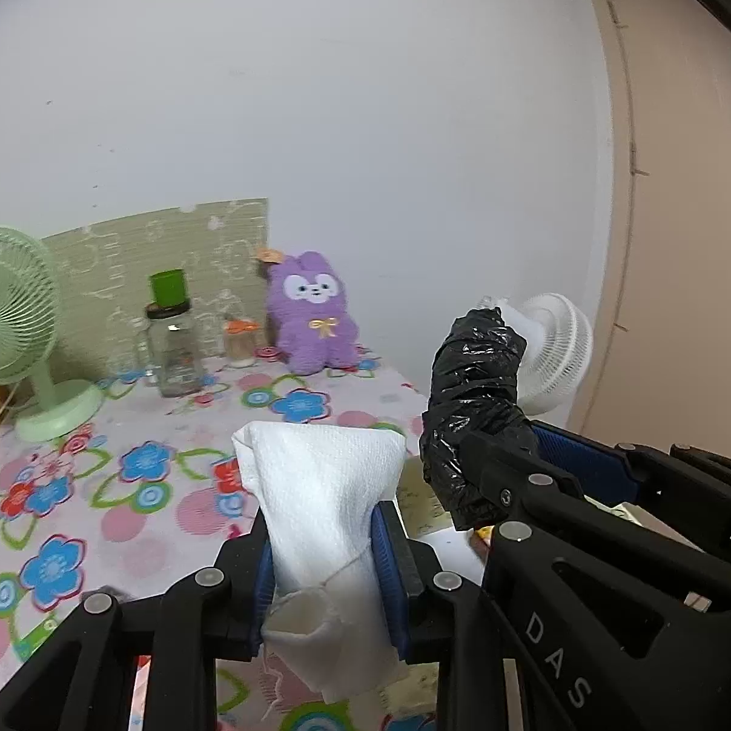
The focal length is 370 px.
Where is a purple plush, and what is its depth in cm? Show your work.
Location: (305, 298)
Opposite edges: (278, 324), (345, 304)
Apparent span = √((345 - 278)² + (324 - 304)²) = 70 px
Real span ≈ 11.9 cm
Distance from the camera = focal length · real span / apparent span = 370 · 11.9 / 70 = 62.9 cm
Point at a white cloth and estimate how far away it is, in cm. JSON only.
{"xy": [318, 481], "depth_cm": 10.0}
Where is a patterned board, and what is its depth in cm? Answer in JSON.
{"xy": [106, 263], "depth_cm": 53.1}
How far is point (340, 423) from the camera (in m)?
0.486
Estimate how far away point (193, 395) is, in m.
0.554
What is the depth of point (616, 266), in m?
0.834
